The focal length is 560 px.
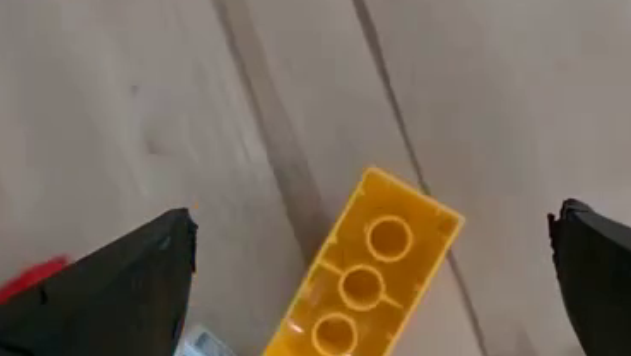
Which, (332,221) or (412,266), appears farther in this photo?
(332,221)

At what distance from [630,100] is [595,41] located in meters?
0.02

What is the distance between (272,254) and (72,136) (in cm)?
7.7

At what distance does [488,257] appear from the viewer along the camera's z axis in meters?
0.18

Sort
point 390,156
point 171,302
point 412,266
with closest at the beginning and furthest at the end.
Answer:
1. point 171,302
2. point 412,266
3. point 390,156

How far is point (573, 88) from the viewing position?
17.6 centimetres

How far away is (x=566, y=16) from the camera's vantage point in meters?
0.17

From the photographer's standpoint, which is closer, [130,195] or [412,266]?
[412,266]

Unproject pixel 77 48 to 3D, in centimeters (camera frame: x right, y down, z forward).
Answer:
(-7.9, -4.3, 18.6)

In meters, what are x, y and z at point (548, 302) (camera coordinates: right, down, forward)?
(0.076, 0.040, 0.180)

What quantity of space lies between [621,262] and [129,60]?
0.16 m

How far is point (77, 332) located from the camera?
67 mm

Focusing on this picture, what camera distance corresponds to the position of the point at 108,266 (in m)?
0.08

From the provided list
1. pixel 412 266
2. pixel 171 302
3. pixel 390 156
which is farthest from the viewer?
pixel 390 156

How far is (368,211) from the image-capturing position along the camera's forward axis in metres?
0.16

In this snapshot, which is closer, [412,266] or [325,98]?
[412,266]

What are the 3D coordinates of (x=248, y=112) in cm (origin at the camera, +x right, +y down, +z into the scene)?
(-2.2, -2.2, 18.3)

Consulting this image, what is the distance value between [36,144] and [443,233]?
13.6 cm

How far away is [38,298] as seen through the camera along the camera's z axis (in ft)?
0.23

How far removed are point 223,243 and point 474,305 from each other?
0.08m

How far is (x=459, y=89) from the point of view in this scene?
7.03 inches

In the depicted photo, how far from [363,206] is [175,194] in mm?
65

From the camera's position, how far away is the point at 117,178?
0.19m
